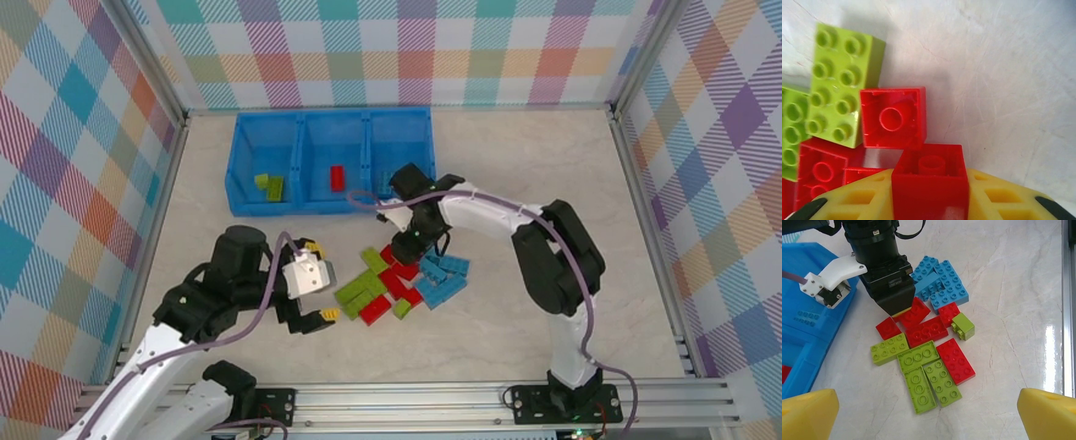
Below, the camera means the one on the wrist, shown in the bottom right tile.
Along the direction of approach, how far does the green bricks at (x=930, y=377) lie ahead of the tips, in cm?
14.4 cm more.

